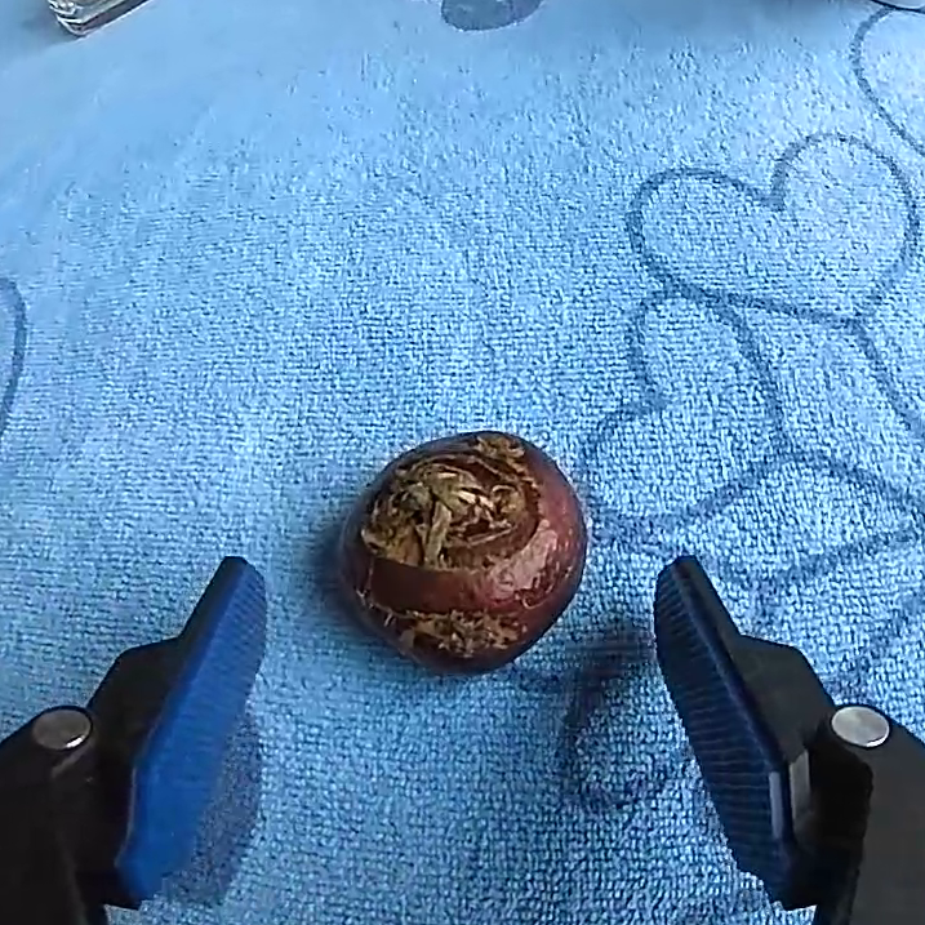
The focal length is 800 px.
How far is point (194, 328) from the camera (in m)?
0.18
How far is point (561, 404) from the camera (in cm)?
15.2
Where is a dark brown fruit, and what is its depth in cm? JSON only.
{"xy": [465, 543], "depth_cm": 11.8}
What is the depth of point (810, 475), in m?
0.13
